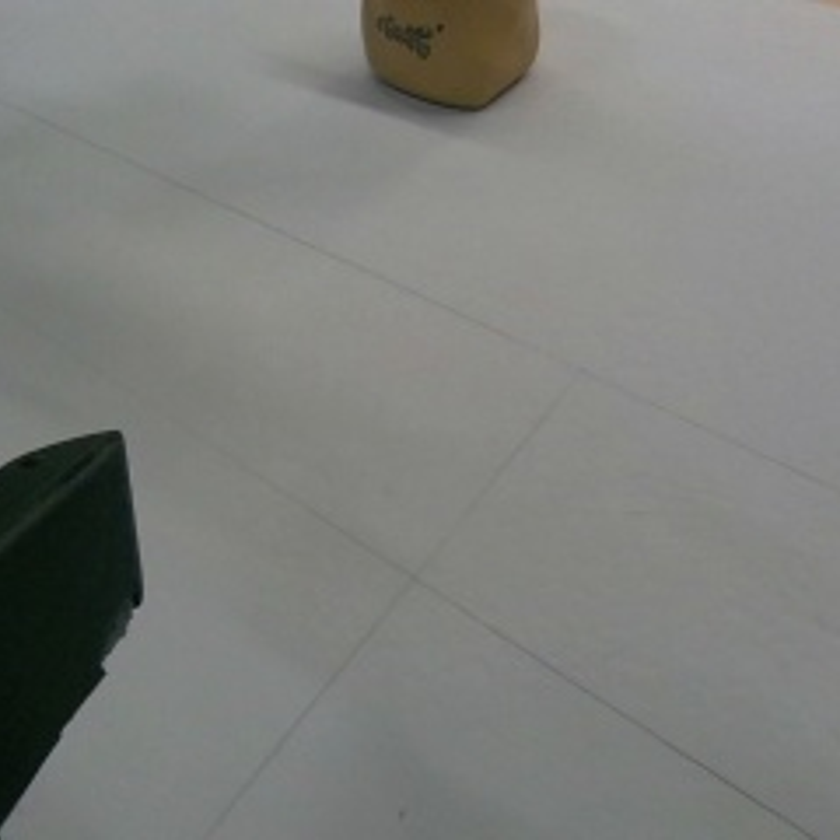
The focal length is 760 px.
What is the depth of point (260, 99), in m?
0.376
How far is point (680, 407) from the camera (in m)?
0.245
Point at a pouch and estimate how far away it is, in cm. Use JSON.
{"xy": [449, 50], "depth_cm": 33.4}
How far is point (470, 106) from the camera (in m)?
0.354
